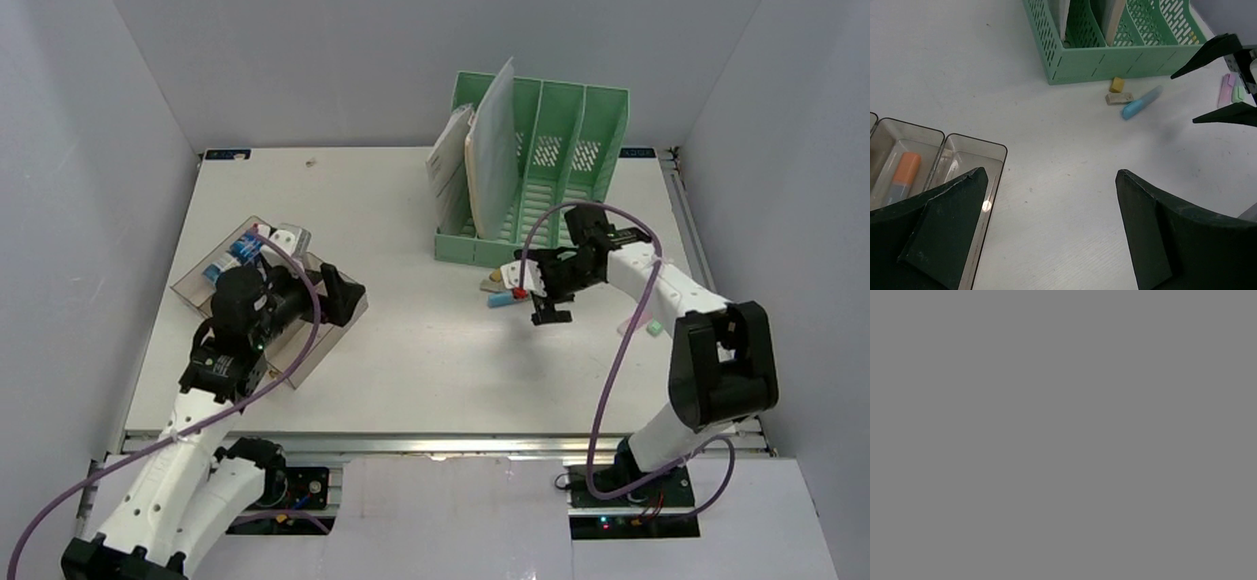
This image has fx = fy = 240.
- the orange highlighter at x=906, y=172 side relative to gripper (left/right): left
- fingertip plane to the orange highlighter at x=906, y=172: 84 mm
